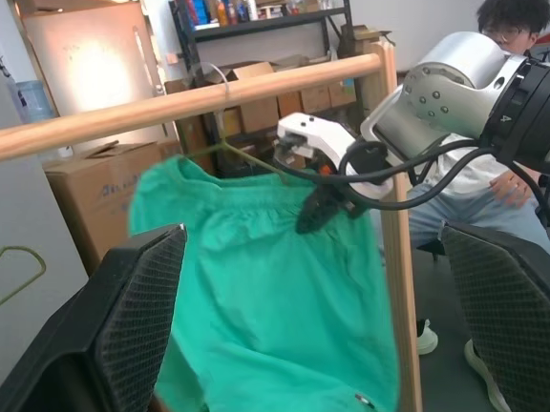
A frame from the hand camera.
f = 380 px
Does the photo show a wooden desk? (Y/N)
N
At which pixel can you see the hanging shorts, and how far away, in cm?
(266, 284), 39.7 cm
